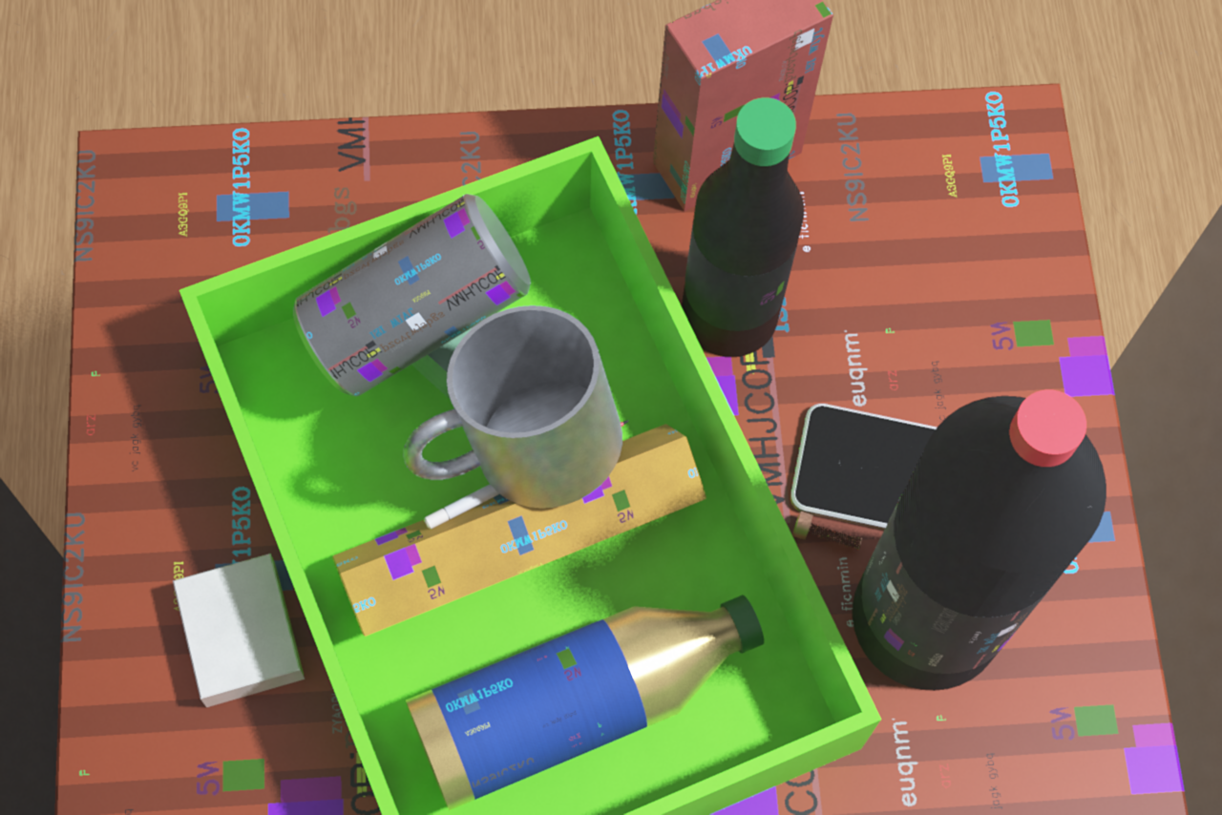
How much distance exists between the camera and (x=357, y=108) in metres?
2.294

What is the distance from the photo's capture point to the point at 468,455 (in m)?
1.097

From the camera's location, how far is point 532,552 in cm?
111.1

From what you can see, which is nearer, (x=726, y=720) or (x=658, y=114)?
(x=726, y=720)

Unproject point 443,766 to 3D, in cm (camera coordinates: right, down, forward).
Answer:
(-8.8, 19.0, 104.3)

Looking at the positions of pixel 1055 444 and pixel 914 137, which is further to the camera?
pixel 914 137

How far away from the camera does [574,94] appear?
7.571 ft

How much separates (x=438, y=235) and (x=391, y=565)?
0.604 feet

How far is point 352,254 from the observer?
1160mm

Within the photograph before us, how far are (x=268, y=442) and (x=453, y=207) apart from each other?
191 mm

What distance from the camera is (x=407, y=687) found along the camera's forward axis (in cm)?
112.0

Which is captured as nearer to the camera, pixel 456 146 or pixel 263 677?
pixel 263 677

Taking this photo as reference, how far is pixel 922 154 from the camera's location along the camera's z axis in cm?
125.8

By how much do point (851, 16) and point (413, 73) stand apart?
52.4 cm

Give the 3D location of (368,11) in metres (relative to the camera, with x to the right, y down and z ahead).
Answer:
(-0.287, -0.469, 2.343)

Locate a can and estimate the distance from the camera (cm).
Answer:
[410, 296], 108.7 cm

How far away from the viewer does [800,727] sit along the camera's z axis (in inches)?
43.96

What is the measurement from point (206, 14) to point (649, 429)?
4.416 feet
